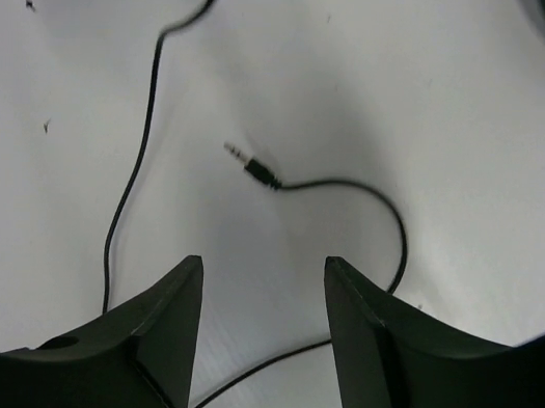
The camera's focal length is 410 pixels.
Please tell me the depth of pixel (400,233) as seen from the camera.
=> It's 19.7 centimeters away.
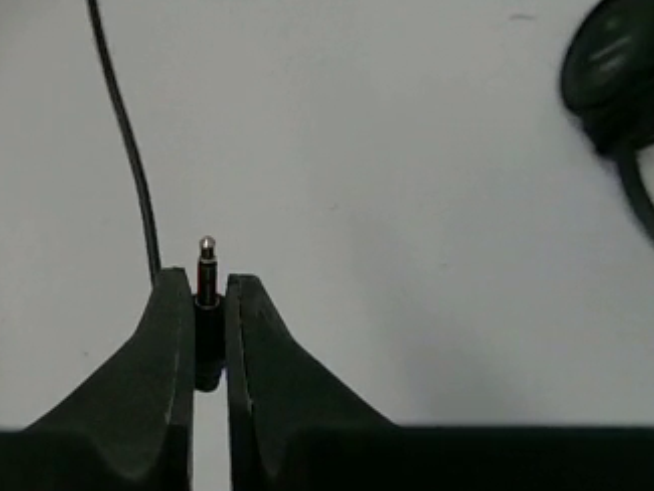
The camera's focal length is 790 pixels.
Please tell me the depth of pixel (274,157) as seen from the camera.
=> It's 46.7 centimeters away.
